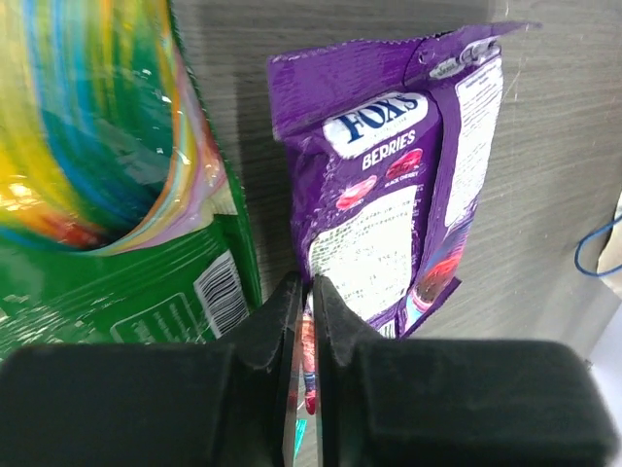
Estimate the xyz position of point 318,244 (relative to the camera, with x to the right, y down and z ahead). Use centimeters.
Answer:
(0.2, 0.3, 13.2)

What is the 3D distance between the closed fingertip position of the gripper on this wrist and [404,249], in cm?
4.8

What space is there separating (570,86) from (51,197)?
0.921ft

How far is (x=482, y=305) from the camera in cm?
32.2

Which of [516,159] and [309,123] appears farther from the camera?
[516,159]

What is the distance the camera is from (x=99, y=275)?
4.03 inches

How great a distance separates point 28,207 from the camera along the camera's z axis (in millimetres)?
87

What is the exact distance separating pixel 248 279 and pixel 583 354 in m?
0.793

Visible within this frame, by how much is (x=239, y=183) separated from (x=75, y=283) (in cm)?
6.1

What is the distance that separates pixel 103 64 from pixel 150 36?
0.51 inches

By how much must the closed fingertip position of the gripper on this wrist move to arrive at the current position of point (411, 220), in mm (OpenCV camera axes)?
(44, -23, 9)

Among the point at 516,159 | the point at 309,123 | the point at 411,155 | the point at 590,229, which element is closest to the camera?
the point at 309,123

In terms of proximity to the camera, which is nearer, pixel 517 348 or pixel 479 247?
pixel 517 348

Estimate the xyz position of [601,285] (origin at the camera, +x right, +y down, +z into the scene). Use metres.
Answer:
(0.401, 0.070, 0.521)

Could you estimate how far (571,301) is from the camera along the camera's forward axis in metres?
0.476

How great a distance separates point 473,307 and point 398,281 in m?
0.169

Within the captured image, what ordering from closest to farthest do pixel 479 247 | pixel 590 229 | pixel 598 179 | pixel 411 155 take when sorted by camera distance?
pixel 411 155 → pixel 479 247 → pixel 598 179 → pixel 590 229

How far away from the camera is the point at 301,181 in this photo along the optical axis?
11.6 cm

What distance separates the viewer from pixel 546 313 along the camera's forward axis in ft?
1.442

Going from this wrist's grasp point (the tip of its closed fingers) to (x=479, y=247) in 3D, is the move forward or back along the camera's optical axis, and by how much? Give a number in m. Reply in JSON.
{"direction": "forward", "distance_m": 0.120}

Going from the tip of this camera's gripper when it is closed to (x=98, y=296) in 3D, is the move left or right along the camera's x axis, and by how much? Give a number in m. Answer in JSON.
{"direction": "left", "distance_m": 0.056}

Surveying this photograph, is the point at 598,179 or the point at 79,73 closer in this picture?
the point at 79,73

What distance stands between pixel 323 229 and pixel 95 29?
0.081m

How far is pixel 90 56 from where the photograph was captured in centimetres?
8.4

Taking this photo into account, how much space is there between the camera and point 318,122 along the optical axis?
0.111 metres

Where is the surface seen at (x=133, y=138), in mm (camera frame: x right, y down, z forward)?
(-44, -24, 93)

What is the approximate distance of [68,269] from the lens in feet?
0.319
